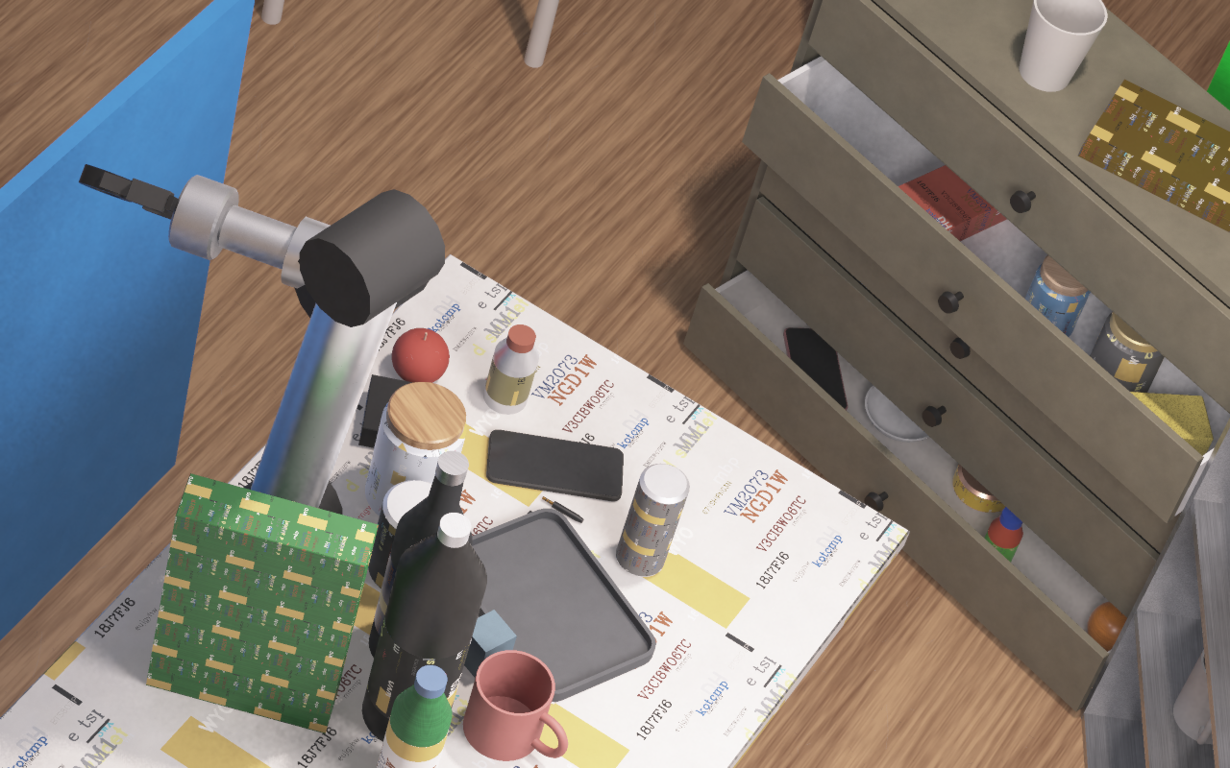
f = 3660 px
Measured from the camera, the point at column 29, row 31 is 5.1 m away.
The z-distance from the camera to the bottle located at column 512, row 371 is 3.9 m.
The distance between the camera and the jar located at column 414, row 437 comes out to 3.7 m.
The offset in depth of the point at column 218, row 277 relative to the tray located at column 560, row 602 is 1.1 m.
